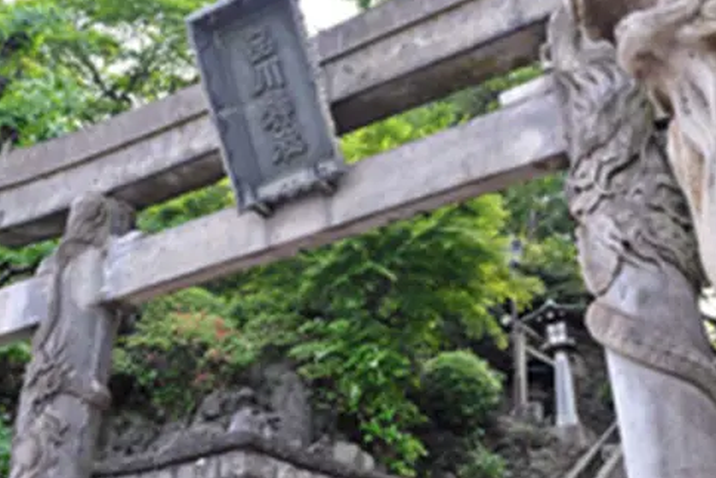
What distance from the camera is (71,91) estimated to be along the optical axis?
8.04 metres

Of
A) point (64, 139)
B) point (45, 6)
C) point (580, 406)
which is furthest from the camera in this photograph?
point (580, 406)

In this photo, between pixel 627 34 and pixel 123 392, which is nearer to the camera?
pixel 627 34

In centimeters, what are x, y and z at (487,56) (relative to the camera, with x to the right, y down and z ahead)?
(64, -88, 429)

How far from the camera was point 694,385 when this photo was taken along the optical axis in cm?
252

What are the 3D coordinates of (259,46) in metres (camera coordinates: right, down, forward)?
(-0.49, -0.98, 4.66)

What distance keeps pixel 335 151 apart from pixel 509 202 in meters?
14.0

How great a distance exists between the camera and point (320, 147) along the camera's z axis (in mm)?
4468

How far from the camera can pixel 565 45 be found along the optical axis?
11.7ft

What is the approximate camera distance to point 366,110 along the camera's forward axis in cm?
474

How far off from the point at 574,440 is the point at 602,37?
1369 cm

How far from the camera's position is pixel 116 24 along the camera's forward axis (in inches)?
607

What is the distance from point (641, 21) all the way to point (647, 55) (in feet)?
0.25

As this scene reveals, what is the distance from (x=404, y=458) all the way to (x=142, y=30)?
28.9ft

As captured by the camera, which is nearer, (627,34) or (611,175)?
(627,34)

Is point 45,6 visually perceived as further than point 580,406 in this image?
No

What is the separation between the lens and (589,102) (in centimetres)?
332

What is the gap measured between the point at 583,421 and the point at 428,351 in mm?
6710

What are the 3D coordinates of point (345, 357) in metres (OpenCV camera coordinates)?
(-0.14, 1.40, 10.29)

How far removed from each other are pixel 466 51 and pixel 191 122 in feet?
5.75

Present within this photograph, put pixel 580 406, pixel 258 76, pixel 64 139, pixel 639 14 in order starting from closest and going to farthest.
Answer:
pixel 639 14
pixel 258 76
pixel 64 139
pixel 580 406

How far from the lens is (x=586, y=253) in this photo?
9.82 ft

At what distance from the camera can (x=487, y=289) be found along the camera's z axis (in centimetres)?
1037
